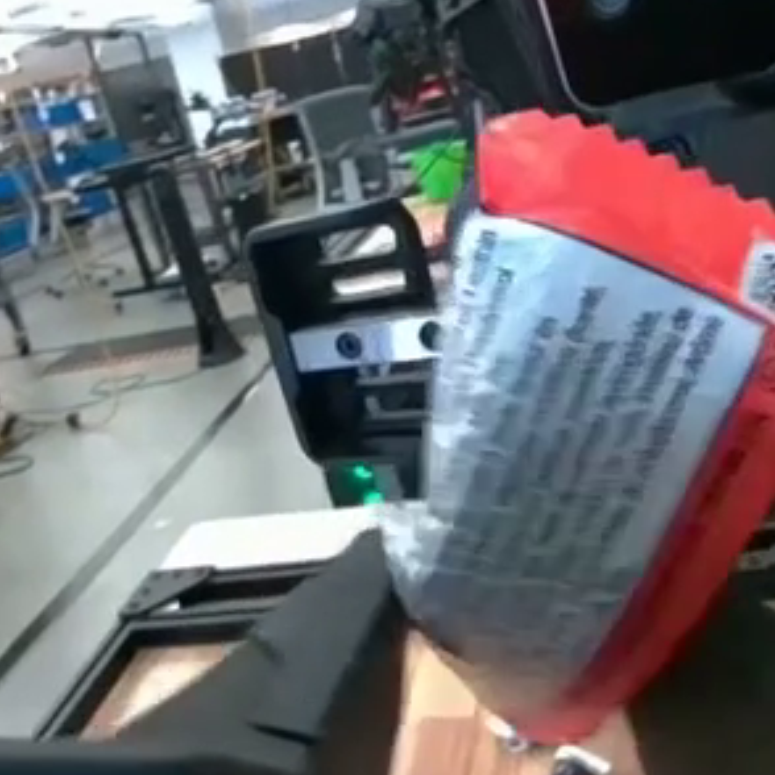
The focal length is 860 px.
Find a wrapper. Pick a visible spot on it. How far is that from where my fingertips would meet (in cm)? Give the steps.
Where the fingertips would meet: at (516, 575), depth ≈ 11.0 cm
Wrapper: at (652, 301), depth ≈ 6.6 cm
Forward = object depth − fingertip depth = 6.6 − 11.0 = -4.4 cm
Right of the fingertips ≈ 0.7 cm
Down from the fingertips ≈ -2.9 cm
Total distance = √(forward² + right² + down²) = √((-4.4)² + 0.7² + (-2.9)²) = 5.3 cm
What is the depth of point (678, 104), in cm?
15.1
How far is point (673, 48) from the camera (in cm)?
14.9
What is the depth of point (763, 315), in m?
0.067
